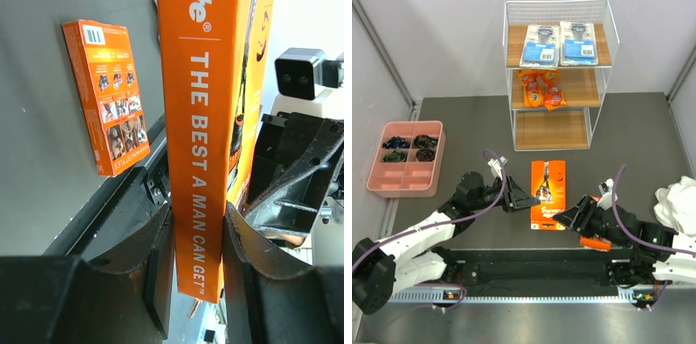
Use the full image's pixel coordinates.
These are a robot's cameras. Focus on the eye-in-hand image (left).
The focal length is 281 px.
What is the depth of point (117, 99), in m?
0.350
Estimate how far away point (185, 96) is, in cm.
9.5
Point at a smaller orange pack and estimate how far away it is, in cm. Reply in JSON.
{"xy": [106, 97], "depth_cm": 32.8}
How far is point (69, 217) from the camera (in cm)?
30.3
